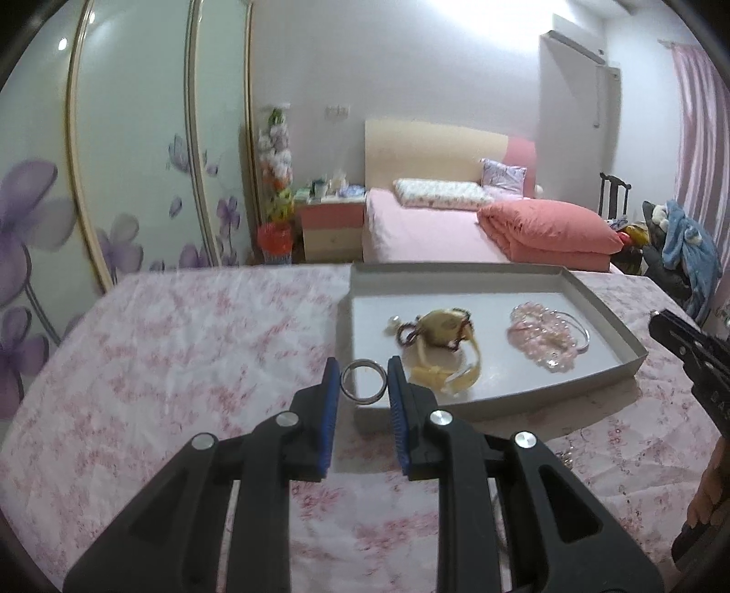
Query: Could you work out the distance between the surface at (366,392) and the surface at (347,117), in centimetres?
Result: Somewhere around 212.1 cm.
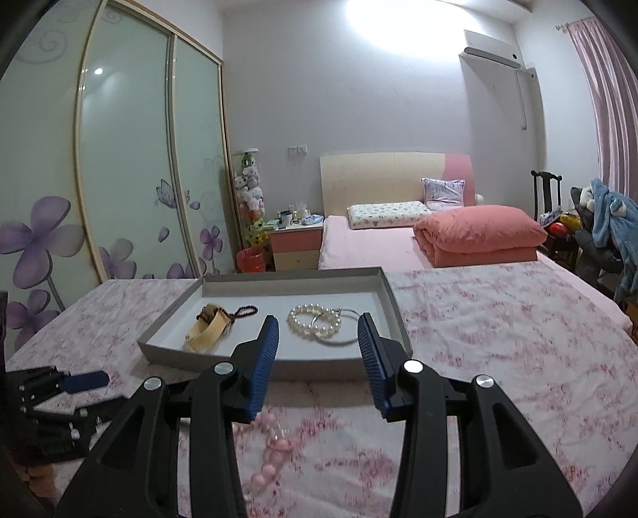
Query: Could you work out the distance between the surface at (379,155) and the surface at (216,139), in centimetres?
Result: Somewhere around 148.5 cm.
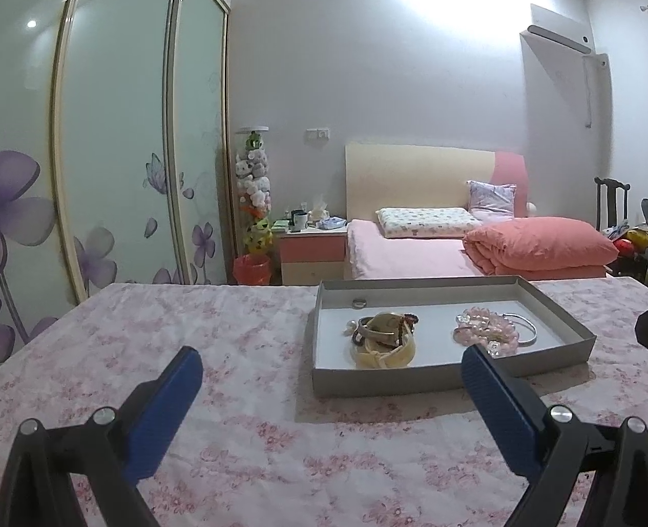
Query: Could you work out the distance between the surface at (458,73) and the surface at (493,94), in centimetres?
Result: Somewhere around 33.9 cm.
